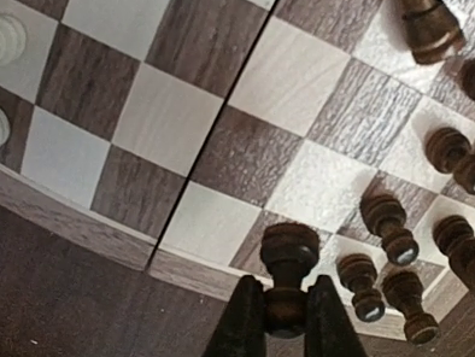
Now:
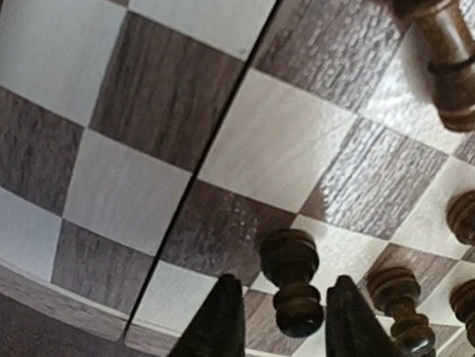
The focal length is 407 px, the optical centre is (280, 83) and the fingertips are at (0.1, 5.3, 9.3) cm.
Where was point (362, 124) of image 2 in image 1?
[355, 63]
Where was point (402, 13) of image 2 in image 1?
out of view
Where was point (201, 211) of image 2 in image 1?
[229, 134]
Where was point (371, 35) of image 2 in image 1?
out of view
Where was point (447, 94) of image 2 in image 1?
[416, 35]
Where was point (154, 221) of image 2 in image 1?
[189, 143]
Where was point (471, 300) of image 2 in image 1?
[451, 232]
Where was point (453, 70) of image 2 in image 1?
[420, 16]
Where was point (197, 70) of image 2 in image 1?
[233, 17]
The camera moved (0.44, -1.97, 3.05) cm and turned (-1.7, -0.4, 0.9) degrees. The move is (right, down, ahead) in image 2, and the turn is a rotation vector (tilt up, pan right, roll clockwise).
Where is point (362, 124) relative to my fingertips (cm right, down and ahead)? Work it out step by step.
Same point in image 1: (355, 63)
Lens distortion: small
With the camera's turn undone = (355, 63) rotated by (1.7, 0.4, -0.9) degrees = (358, 50)
Shift in y = 50 - 124 = -74 px
Pixels from centre = 50 - 83 = -33 px
Depth = (focal length * move down - pixels from centre * move ahead) / shift = (407 * (-1.97) - (-33) * 3.05) / (-74) = (-801.79 - (-100.65)) / (-74) = -701.14 / (-74) = 9.5 cm
Right of the camera = (x - centre x) * depth / focal length = (362 - 280) * 9.5 / 407 = 1.9 cm
Down from the camera = (y - centre y) * depth / focal length = (124 - 83) * 9.5 / 407 = 1.0 cm
From the fingertips = (right, down, depth) - fingertips = (1.9, 1.0, 9.5) - (0.1, 5.3, 9.3) = (1.8, -4.3, 0.2) cm
Between the fingers? no
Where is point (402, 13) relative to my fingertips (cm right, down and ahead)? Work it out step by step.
Same point in image 1: out of view, so can't triangulate
Estimated depth ≈ 7.5 cm
Right of the camera = (x - centre x) * depth / focal length = (402 - 280) * 7.5 / 407 = 2.2 cm
Down from the camera = (y - centre y) * depth / focal length = (13 - 83) * 7.5 / 407 = -1.3 cm
From the fingertips = (right, down, depth) - fingertips = (2.2, -1.3, 7.5) - (0.1, 5.3, 9.3) = (2.1, -6.6, -1.8) cm
Between the fingers? no
